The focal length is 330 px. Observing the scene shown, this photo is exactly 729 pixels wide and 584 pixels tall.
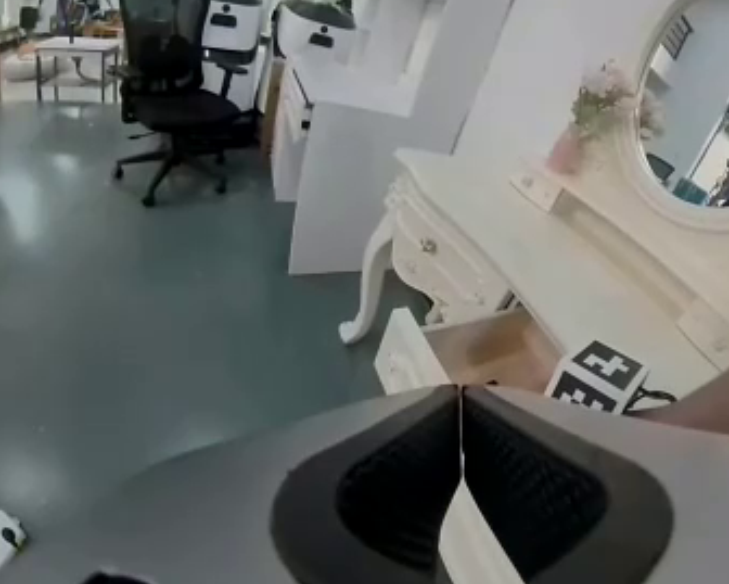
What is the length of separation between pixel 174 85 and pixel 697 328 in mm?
2504

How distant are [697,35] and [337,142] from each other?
3.697 ft

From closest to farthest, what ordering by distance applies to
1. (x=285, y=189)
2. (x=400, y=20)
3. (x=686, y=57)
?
(x=686, y=57) → (x=400, y=20) → (x=285, y=189)

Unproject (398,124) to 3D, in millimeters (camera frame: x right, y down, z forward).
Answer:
(102, -611, 1108)

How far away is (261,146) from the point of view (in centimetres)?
223.8

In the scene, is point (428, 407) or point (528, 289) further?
point (528, 289)

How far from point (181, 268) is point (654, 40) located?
1835mm

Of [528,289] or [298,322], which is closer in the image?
[528,289]

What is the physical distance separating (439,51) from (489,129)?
1.121 ft

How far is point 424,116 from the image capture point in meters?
1.104

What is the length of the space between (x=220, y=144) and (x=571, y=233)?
7.255ft

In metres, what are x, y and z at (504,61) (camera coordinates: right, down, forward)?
(0.467, -0.824, 0.913)

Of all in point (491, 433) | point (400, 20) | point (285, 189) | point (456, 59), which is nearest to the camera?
point (491, 433)

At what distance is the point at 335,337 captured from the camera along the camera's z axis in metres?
1.336

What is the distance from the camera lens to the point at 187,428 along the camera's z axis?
1002 mm

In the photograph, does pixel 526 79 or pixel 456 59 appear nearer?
pixel 526 79

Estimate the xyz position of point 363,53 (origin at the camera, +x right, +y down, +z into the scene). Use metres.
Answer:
(-0.072, -1.265, 1.503)

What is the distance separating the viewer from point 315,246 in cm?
144.7

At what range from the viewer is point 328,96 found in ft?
3.402

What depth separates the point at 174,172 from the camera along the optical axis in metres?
1.925

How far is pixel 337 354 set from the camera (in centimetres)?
128.3

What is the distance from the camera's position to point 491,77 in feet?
3.232

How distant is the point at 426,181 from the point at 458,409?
2.096 ft
